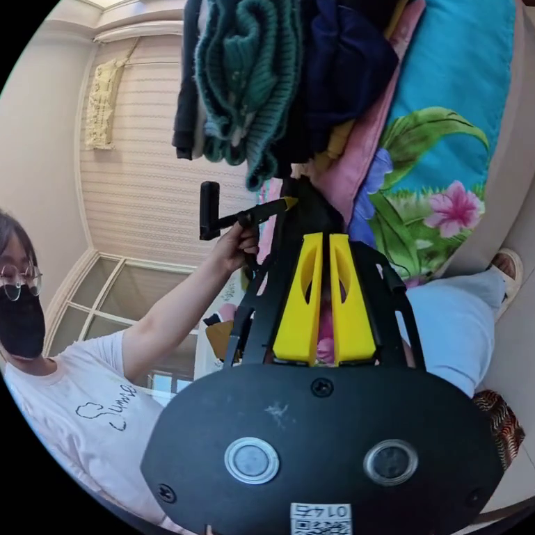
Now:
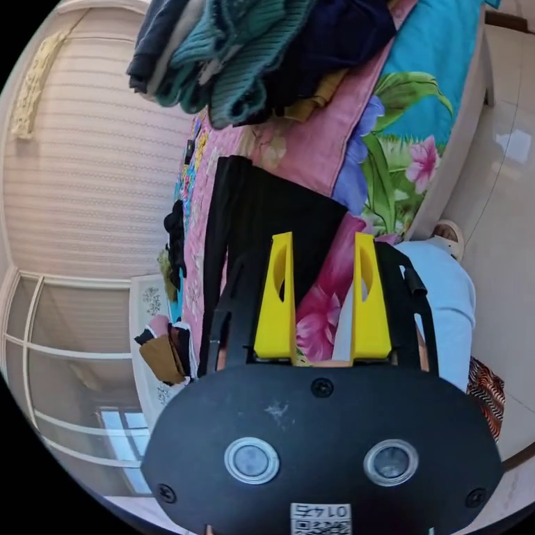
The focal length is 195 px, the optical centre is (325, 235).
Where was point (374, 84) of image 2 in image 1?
[380, 135]
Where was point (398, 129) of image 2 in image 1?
[412, 183]
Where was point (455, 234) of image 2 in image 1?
[514, 266]
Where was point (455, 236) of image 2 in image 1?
[513, 270]
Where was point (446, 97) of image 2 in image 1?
[477, 125]
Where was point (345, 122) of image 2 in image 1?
[352, 179]
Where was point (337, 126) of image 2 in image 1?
[346, 182]
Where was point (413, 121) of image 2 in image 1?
[425, 172]
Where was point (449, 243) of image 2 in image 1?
[504, 279]
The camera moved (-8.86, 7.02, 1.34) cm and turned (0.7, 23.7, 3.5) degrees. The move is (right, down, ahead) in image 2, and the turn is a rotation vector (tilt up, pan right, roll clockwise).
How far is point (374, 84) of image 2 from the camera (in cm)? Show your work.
Match in image 1: (380, 135)
Lens distortion: too large to triangulate
Estimated depth ~ 19.1 cm
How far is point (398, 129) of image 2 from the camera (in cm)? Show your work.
Match in image 1: (412, 183)
Lens distortion: too large to triangulate
Estimated depth ~ 20.5 cm
